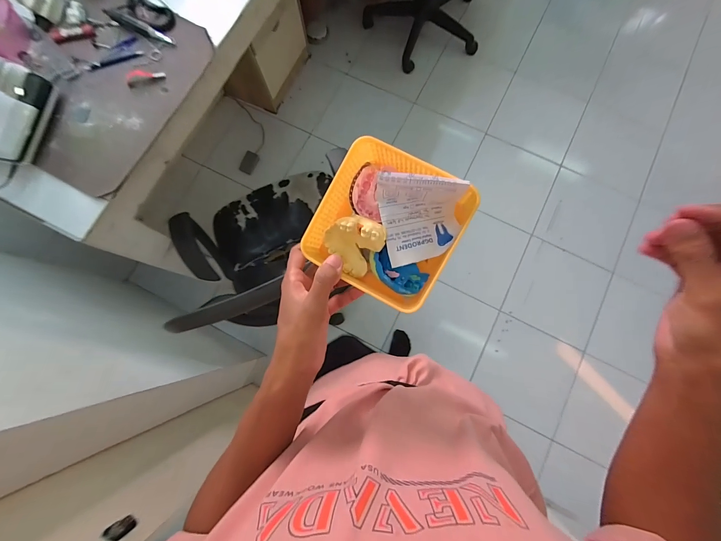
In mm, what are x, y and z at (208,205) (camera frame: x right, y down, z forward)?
(-745, -321, 1491)

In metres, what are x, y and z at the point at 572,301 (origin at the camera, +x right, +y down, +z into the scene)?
(0.946, 0.136, 1.356)

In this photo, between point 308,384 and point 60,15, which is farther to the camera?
point 60,15

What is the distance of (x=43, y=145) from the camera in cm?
67.1

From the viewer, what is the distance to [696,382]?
0.22 metres

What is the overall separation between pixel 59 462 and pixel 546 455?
1.51 m

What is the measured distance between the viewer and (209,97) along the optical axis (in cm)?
76.4

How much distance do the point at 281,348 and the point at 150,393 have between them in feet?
1.74

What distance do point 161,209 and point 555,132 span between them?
77.43 inches

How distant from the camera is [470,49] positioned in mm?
1612

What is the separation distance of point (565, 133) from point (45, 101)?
1.94 m

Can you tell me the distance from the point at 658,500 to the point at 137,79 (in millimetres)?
1087

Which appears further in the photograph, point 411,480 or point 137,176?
point 137,176

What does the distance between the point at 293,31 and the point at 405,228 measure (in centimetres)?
156.2

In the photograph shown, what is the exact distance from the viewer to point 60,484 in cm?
47.3

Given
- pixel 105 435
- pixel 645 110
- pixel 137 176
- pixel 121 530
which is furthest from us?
pixel 645 110

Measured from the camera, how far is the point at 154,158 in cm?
70.2

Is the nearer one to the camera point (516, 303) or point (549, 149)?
point (516, 303)

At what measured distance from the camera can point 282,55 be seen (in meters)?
1.41

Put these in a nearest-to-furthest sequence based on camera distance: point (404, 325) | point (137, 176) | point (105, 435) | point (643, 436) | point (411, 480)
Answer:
point (411, 480) < point (643, 436) < point (105, 435) < point (137, 176) < point (404, 325)

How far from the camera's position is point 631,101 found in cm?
153.6

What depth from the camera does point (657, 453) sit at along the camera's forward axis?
262mm

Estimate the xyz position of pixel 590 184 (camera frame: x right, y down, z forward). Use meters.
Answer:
(1.060, -0.395, 1.403)
